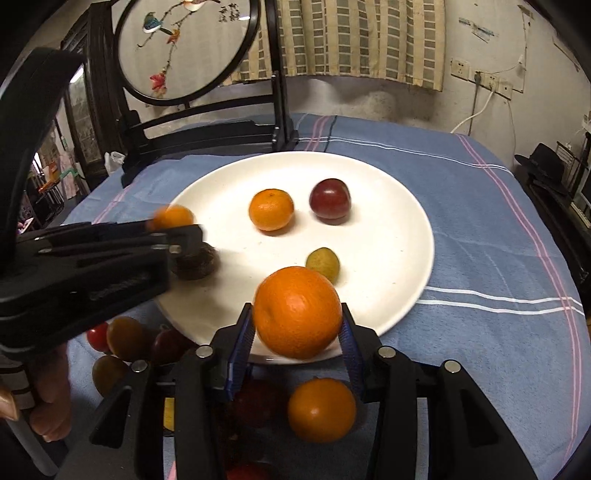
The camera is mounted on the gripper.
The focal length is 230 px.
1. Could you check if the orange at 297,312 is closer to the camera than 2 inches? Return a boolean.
False
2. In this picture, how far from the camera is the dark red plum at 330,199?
Around 7.8 inches
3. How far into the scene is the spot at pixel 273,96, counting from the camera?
Around 10.9 inches
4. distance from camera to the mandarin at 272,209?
Around 7.6 inches
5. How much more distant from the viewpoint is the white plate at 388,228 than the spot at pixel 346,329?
Around 4.3 inches
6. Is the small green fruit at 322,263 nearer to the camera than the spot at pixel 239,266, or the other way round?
The small green fruit at 322,263
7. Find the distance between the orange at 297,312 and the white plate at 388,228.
Around 5.9 inches
